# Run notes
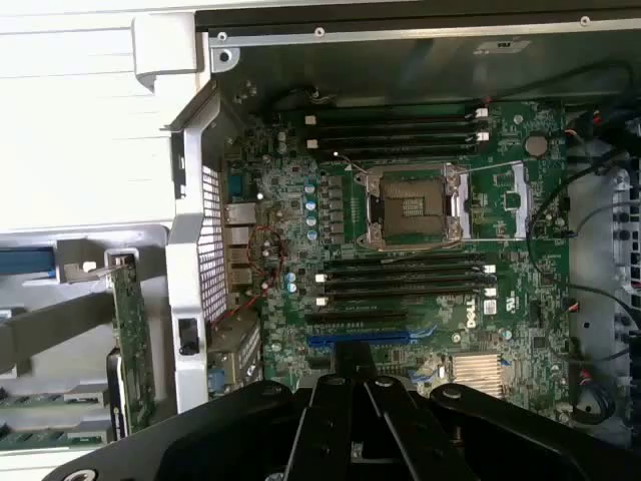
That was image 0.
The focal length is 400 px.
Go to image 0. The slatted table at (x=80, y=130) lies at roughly 367mm from the camera.
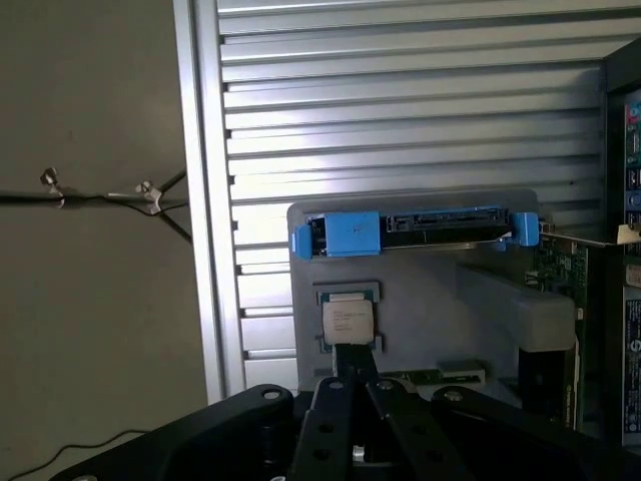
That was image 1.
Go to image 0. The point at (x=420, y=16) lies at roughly 204mm from the camera.
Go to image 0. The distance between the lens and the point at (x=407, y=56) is 258mm.
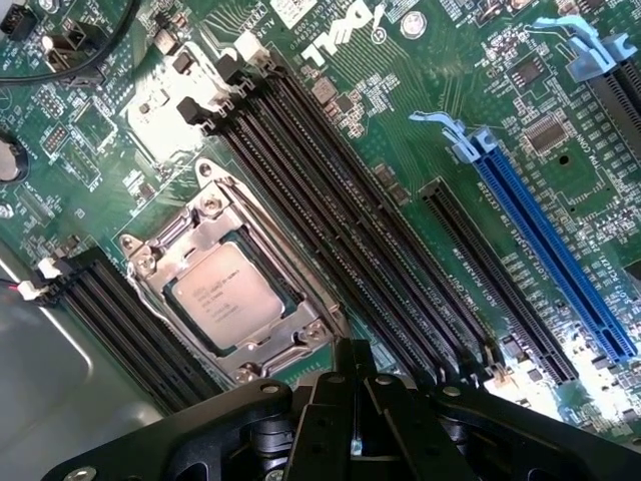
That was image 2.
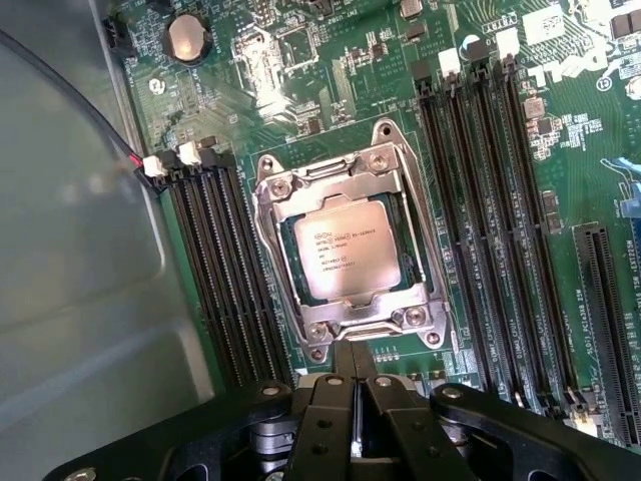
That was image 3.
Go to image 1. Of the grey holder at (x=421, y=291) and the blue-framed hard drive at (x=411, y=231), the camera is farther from the grey holder.
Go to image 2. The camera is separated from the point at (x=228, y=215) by 160mm.
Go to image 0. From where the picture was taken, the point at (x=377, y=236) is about 359mm away.
